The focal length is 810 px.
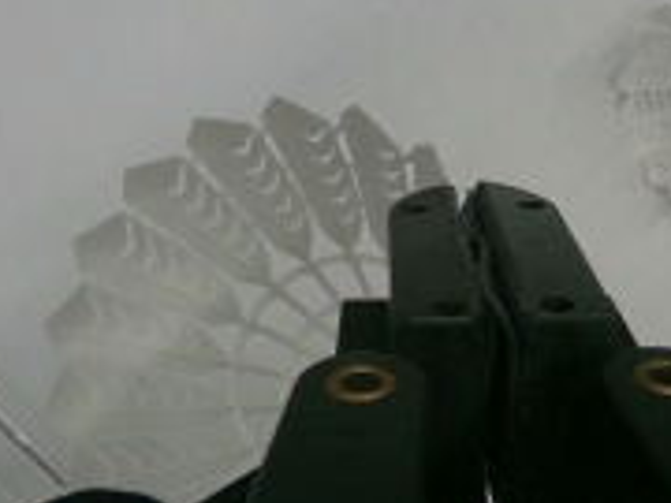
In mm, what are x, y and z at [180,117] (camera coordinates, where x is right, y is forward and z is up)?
(-48, 262, 42)

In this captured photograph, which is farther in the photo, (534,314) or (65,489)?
(65,489)

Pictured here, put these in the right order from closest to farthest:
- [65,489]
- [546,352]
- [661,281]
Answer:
[546,352] < [65,489] < [661,281]

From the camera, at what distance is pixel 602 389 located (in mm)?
77

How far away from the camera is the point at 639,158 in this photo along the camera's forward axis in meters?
0.269

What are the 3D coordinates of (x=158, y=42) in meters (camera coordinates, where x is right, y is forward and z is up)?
(-0.056, 0.271, 0.067)

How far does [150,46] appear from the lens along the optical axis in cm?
27.1

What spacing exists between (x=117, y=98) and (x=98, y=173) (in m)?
0.026

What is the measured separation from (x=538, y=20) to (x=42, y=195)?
176 mm

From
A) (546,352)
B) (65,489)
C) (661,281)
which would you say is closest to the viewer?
(546,352)

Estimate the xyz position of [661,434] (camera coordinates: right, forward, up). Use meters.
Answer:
(0.029, 0.068, -0.016)

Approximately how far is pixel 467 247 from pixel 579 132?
18.0 centimetres

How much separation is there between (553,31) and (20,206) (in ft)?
0.609

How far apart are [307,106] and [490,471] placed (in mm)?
190

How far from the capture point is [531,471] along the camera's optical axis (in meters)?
0.086

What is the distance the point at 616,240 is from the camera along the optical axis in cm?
25.8

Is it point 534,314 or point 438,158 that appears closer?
point 534,314

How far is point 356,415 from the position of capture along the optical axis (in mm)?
74

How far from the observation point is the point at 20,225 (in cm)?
24.6

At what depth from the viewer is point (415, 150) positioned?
263 millimetres

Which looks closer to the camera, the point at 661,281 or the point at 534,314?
the point at 534,314

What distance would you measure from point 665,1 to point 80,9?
20.6cm

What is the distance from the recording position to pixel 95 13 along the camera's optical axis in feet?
0.897
